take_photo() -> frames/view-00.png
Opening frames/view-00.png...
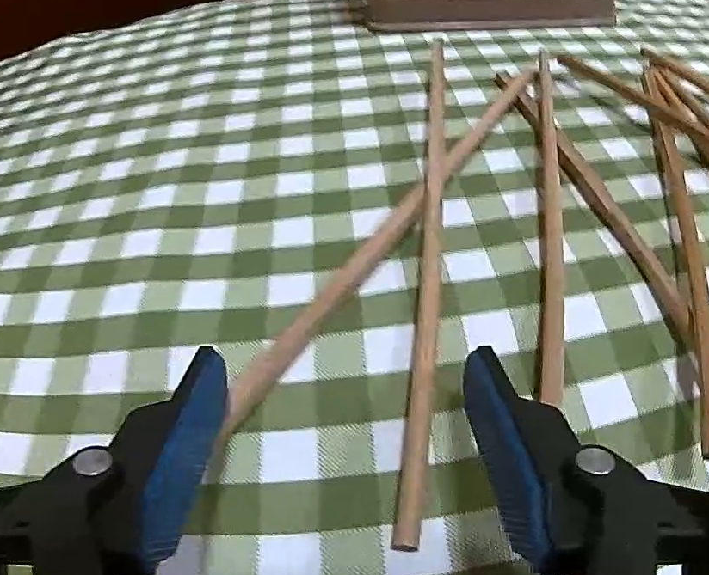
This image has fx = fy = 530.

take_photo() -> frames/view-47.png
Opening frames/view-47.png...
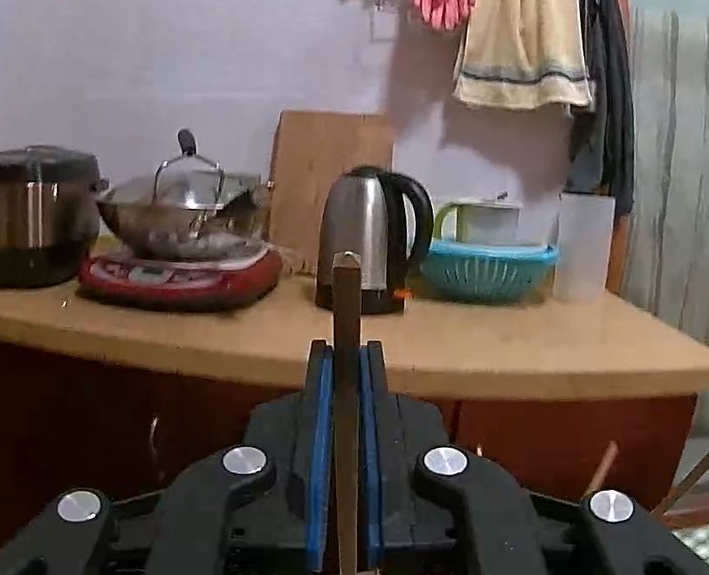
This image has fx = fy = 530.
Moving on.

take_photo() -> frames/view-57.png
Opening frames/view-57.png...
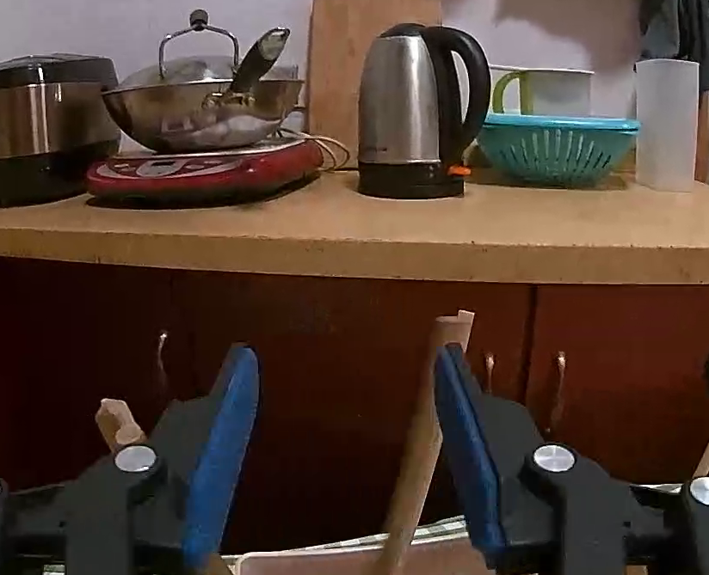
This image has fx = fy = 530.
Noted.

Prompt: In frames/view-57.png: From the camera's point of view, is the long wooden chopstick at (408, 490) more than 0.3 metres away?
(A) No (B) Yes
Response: A

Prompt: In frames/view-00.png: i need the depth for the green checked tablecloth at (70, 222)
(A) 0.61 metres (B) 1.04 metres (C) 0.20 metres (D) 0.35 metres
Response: C

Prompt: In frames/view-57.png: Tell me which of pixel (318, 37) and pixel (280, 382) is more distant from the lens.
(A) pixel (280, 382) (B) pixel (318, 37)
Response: B

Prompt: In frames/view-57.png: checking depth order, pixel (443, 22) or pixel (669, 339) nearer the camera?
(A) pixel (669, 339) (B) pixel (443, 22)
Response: A

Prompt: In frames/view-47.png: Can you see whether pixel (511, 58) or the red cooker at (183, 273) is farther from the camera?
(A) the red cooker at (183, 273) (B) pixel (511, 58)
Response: B

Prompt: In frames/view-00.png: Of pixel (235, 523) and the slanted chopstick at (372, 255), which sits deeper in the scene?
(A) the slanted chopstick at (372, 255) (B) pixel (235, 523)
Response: A

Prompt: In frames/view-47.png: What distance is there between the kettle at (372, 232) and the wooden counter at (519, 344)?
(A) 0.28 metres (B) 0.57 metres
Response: A

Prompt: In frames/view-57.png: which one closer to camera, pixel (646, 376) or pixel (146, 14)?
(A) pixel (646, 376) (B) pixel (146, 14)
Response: A

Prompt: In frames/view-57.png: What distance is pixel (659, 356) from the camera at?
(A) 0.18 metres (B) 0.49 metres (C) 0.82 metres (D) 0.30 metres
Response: B

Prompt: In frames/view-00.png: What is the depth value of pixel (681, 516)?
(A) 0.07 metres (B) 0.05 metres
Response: A

